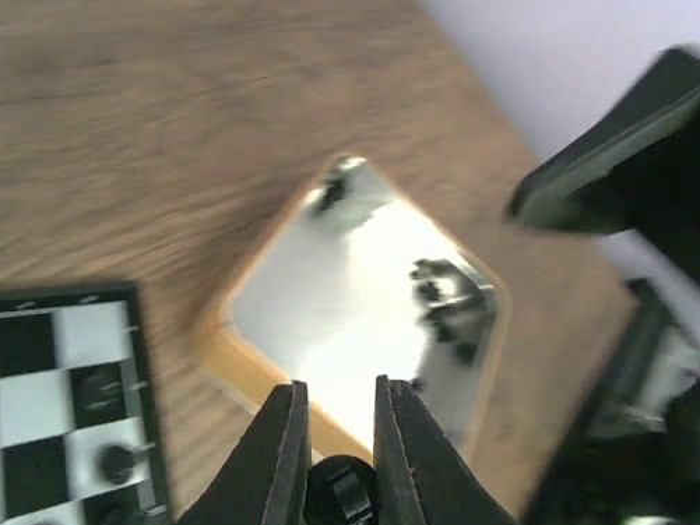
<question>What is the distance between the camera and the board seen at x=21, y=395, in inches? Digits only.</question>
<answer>10.5</answer>
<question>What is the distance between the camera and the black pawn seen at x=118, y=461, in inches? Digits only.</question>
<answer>10.8</answer>
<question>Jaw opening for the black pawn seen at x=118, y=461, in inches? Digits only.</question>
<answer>0.7</answer>
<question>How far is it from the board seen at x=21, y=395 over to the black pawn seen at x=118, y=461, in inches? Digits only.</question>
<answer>2.3</answer>
